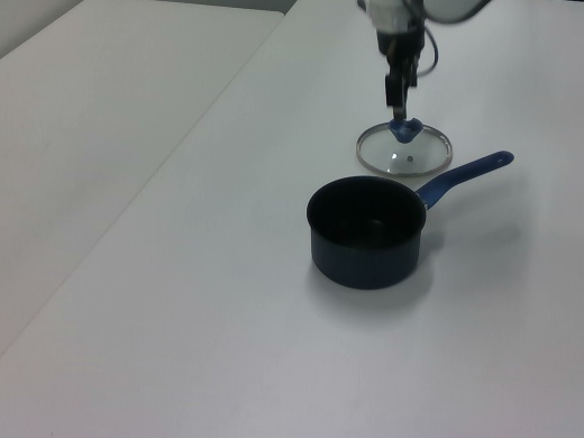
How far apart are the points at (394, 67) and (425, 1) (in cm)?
20.4
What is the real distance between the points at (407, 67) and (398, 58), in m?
0.036
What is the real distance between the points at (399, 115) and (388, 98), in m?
0.051
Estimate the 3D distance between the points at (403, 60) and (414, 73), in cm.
11.5
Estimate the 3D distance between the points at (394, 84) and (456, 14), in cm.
19.9
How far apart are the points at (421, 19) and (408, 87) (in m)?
0.118
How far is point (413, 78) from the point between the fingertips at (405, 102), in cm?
4.9
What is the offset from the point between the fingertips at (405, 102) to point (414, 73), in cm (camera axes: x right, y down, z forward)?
1.7, -5.1, 0.4
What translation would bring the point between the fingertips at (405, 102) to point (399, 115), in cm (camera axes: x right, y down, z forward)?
-2.1, 2.5, -4.9
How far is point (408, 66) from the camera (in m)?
1.115
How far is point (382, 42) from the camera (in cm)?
108.5
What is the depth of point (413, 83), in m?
1.211
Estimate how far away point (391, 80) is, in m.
1.084
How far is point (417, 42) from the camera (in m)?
1.074
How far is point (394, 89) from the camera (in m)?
1.095
